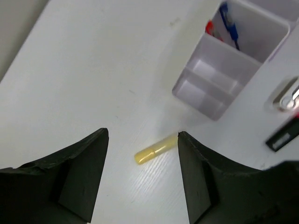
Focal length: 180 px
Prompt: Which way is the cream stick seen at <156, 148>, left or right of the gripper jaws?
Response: right

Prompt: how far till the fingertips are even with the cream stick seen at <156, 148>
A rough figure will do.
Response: 10 centimeters

